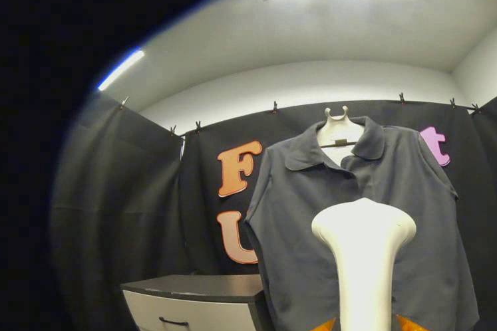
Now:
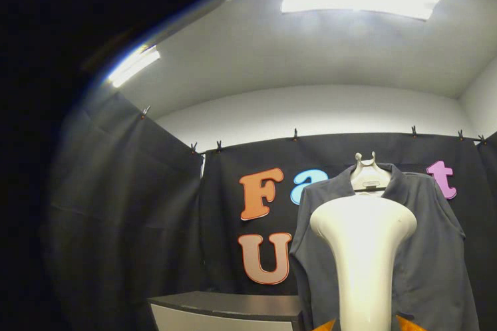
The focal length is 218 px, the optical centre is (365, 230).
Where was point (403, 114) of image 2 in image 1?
[391, 85]
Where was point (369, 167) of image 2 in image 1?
[340, 121]
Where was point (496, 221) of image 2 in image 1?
[493, 192]
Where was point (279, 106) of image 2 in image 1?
[262, 83]
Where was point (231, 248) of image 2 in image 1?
[212, 227]
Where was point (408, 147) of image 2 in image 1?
[395, 113]
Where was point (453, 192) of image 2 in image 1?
[446, 159]
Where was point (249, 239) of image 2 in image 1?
[227, 216]
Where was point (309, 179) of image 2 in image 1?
hidden
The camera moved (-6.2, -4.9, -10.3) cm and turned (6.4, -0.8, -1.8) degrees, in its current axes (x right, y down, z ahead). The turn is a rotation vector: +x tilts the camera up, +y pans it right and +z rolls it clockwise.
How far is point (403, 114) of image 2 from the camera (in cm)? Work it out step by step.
Same point in image 1: (391, 85)
Lens distortion: too large to triangulate
Depth ≈ 201.0 cm
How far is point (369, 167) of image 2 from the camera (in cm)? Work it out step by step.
Same point in image 1: (340, 121)
Lens distortion: too large to triangulate
Depth ≈ 64.7 cm
